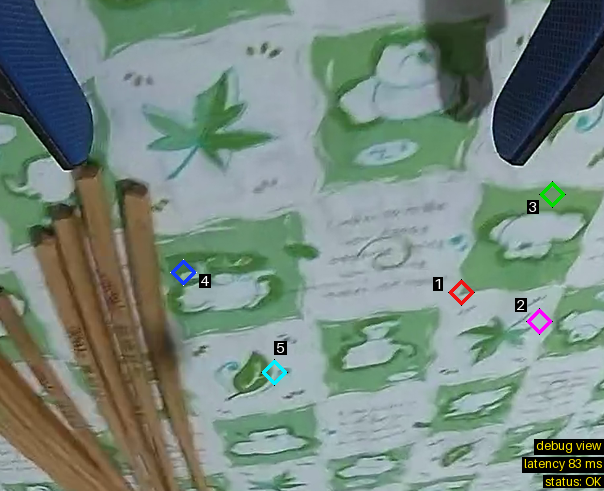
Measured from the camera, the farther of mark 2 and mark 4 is mark 2.
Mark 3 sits 14 centimeters from the camera.
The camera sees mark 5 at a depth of 18 centimeters.
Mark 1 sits 16 centimeters from the camera.
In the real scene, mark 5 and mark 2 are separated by 11 centimeters, point to point.
